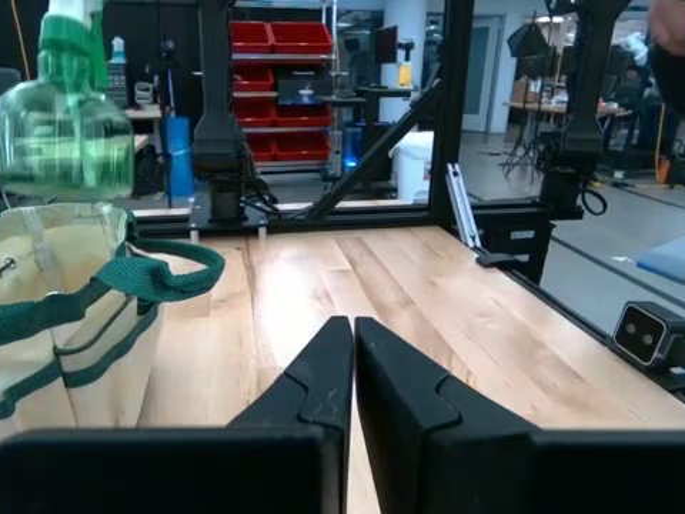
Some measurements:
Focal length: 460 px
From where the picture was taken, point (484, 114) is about 5177 mm away.
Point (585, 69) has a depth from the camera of 731 mm.
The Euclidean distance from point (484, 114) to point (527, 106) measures 437 mm.
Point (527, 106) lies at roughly 5078 mm from the camera.
